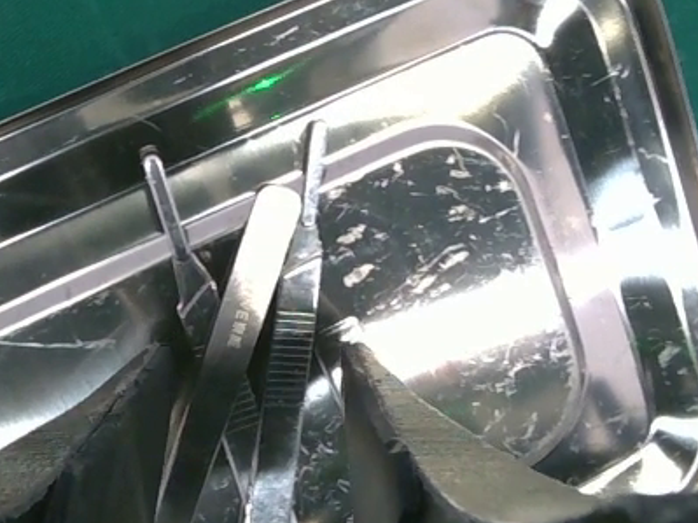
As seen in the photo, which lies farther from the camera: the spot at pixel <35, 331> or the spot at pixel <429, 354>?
spot at pixel <429, 354>
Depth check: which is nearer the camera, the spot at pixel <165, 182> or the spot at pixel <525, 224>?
spot at pixel <165, 182>
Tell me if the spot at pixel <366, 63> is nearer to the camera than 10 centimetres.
no
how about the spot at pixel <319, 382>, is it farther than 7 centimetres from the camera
yes
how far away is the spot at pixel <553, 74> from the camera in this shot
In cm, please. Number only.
15.9
